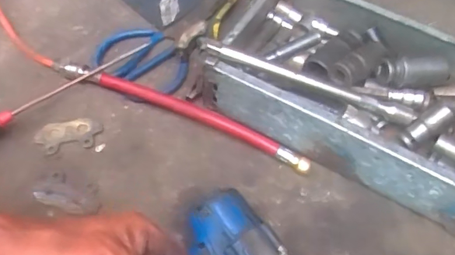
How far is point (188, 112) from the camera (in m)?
0.532
